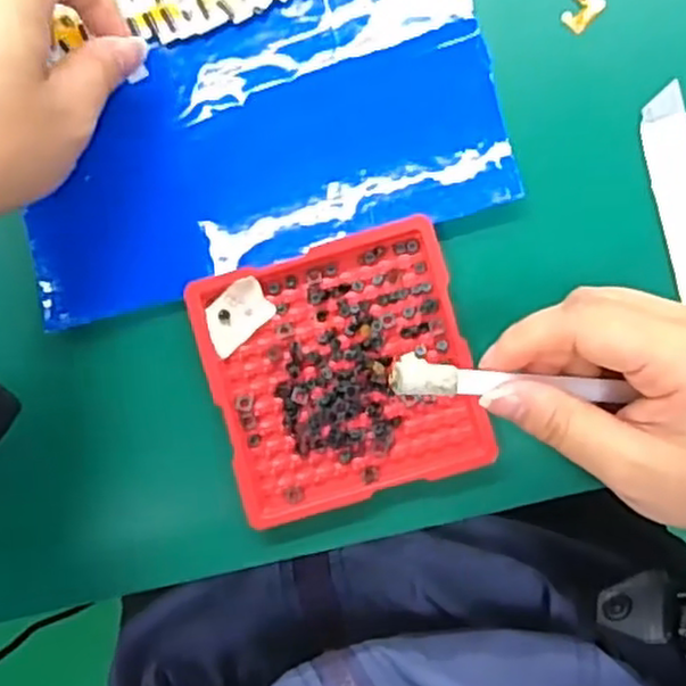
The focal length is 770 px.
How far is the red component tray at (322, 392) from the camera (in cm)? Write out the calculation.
Edge pixels: (213, 403), (461, 332)
Real span ~ 10.1 cm
Apparent span = sqrt((461 - 213)**2 + (403 - 332)**2) = 258 px
Depth = focal length * real span / apparent span = 770 * 10.1 / 258 = 30.1 cm
